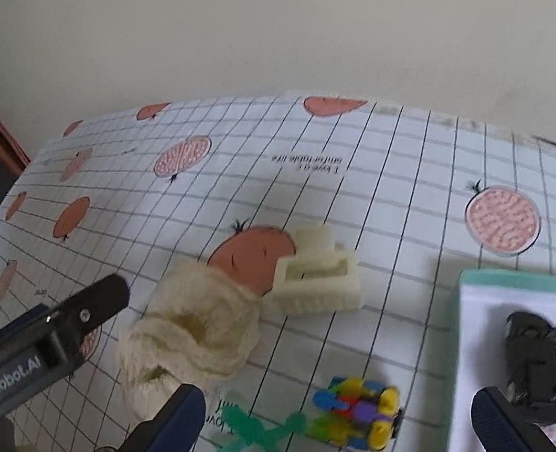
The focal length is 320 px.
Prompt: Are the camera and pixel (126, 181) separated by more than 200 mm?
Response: yes

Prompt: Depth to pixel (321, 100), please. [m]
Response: approx. 0.346 m

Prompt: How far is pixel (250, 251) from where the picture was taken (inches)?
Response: approx. 9.6 in

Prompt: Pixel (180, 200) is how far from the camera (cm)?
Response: approx. 30.4 cm

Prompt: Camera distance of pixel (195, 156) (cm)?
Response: approx. 34.2 cm

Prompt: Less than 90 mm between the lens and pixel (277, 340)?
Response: no

